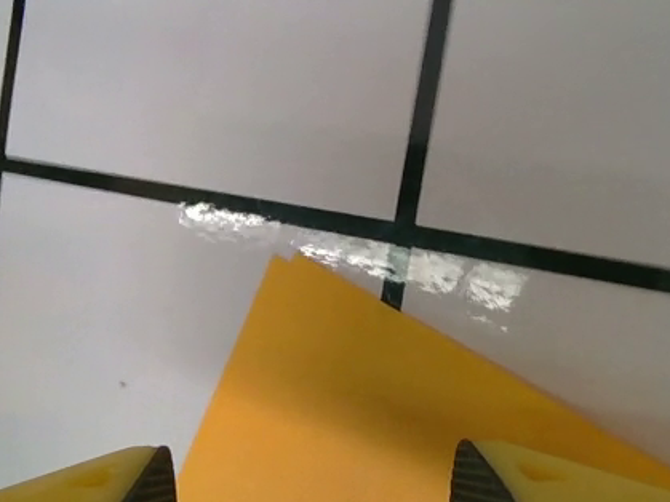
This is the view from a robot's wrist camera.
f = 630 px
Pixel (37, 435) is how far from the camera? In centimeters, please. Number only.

14.3

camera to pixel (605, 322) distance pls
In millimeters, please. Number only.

103

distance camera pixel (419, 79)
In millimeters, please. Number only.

112

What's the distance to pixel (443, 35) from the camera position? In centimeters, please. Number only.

11.0

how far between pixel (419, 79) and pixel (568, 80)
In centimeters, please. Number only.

2.4

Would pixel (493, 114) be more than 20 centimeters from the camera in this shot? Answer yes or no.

No.

